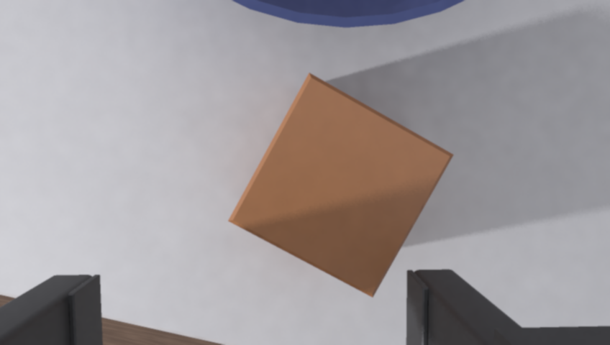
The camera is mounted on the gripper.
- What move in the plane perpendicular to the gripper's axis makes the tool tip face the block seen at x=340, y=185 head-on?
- 2.5 cm to the right, then 3.5 cm up
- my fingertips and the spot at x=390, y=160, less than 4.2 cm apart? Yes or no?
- no
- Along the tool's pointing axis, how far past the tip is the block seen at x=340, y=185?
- 0.9 cm
